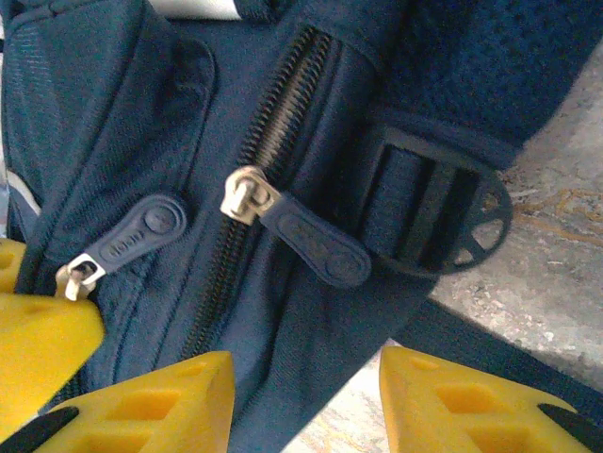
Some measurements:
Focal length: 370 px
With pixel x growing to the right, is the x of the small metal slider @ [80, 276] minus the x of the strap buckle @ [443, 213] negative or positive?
negative

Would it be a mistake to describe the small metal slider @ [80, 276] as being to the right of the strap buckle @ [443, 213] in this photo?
yes

